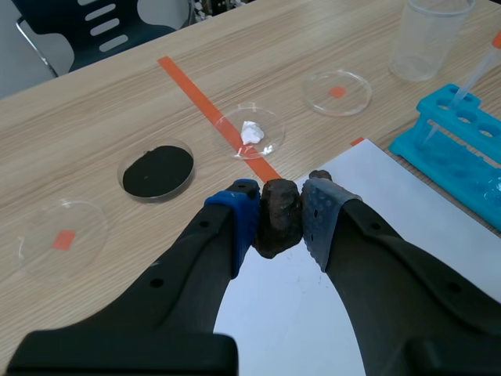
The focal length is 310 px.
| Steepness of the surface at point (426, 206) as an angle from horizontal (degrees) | 0 |
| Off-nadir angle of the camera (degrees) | 36 |
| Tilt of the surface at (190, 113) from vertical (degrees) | 90 |
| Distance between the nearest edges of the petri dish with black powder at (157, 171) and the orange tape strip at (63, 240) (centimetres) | 6.6 |
